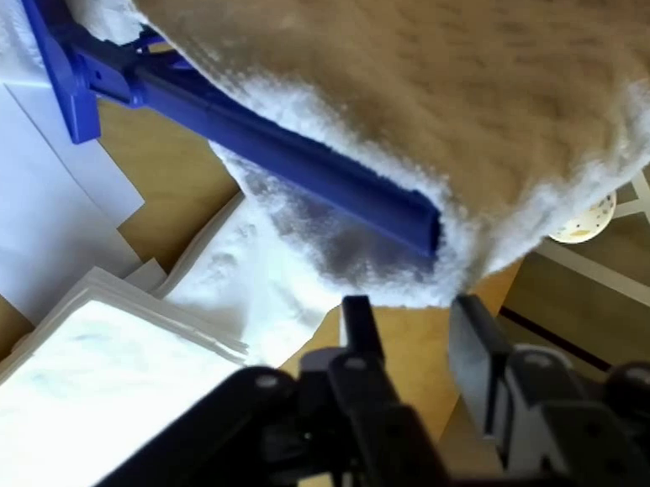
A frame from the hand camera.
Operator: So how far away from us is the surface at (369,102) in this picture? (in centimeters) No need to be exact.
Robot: 15 centimeters.
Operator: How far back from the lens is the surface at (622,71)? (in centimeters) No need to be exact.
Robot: 19 centimeters.
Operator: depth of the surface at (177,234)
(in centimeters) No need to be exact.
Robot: 41 centimeters.
